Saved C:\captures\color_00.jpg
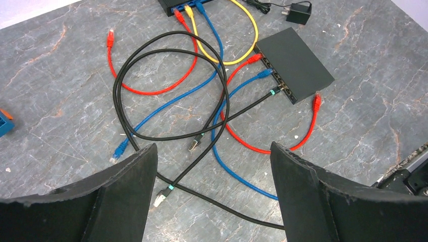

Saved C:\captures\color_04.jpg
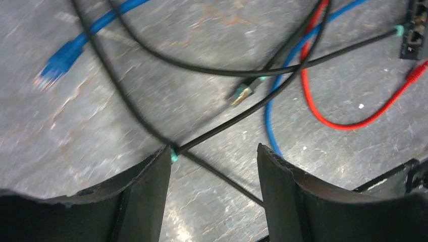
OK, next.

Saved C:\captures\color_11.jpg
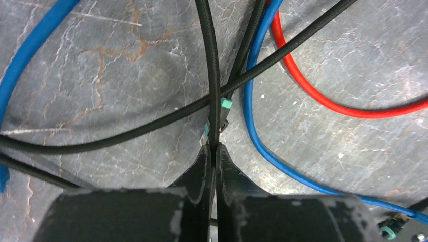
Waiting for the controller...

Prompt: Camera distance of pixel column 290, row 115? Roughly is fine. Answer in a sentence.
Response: Looking through the camera, pixel column 290, row 115 is about 17 centimeters away.

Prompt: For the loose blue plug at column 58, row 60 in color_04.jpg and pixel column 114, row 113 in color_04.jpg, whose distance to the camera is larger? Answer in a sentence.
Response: Ranking the loose blue plug at column 58, row 60 in color_04.jpg and pixel column 114, row 113 in color_04.jpg by depth, the farther comes out as pixel column 114, row 113 in color_04.jpg.

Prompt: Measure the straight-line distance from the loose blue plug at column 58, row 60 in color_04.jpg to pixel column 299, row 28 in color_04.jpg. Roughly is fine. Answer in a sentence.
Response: The real-world distance between the loose blue plug at column 58, row 60 in color_04.jpg and pixel column 299, row 28 in color_04.jpg is approximately 21 centimeters.

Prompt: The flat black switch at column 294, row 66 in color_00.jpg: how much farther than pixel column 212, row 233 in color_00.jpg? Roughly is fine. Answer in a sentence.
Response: The depth of the flat black switch at column 294, row 66 in color_00.jpg exceeds that of pixel column 212, row 233 in color_00.jpg by 9 centimeters.

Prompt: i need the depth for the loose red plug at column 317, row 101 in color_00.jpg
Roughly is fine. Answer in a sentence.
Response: From where the picture was taken, the loose red plug at column 317, row 101 in color_00.jpg is about 45 centimeters away.

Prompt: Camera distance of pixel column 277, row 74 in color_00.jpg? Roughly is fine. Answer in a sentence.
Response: Pixel column 277, row 74 in color_00.jpg lies at roughly 46 centimeters from the camera.

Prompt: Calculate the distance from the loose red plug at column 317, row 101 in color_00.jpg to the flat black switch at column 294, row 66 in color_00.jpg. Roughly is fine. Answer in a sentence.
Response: Measured in 3D, the distance from the loose red plug at column 317, row 101 in color_00.jpg to the flat black switch at column 294, row 66 in color_00.jpg is 9 centimeters.

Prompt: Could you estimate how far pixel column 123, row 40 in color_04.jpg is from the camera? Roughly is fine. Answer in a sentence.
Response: The distance between the lens and pixel column 123, row 40 in color_04.jpg is 17 centimeters.

